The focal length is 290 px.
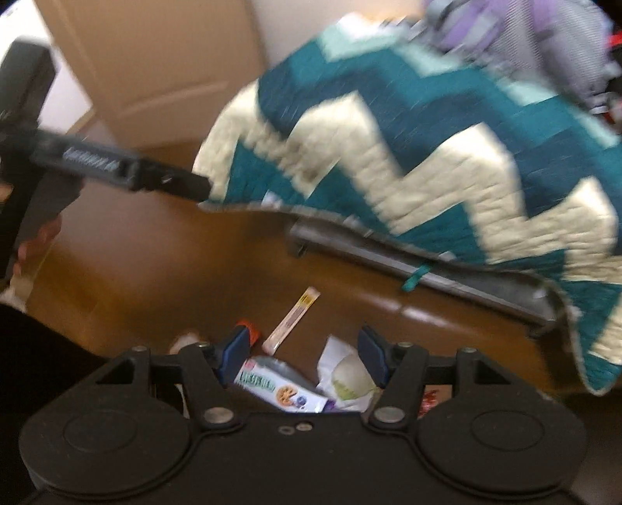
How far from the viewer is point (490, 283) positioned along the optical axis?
0.425 meters

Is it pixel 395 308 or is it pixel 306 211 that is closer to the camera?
pixel 306 211

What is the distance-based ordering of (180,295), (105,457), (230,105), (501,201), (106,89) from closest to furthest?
(105,457) → (501,201) → (230,105) → (180,295) → (106,89)

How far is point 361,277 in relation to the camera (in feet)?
1.965

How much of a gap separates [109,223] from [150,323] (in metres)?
0.470

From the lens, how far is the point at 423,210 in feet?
1.005

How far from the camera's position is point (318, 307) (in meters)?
0.584

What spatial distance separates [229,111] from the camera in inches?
12.85

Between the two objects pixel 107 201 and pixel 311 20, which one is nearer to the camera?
pixel 311 20

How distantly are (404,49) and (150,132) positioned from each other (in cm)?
101.1

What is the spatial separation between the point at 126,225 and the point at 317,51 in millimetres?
776

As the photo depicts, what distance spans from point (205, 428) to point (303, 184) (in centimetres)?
36.5

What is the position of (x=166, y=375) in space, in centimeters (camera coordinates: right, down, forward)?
(-4.5, 3.6, 8.2)

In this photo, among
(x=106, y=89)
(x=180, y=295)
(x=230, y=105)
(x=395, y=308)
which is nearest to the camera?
(x=230, y=105)

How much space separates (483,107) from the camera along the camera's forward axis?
0.258 metres

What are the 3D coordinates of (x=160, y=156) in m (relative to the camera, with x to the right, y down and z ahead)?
(-0.562, -0.422, 0.973)

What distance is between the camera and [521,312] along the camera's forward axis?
1.319 ft

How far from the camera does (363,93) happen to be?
0.957ft

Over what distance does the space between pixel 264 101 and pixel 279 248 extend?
388 millimetres

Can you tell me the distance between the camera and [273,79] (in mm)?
339

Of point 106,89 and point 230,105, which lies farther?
point 106,89

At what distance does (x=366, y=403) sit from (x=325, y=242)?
0.988ft

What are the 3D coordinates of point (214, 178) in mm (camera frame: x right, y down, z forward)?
(-130, -125, 391)
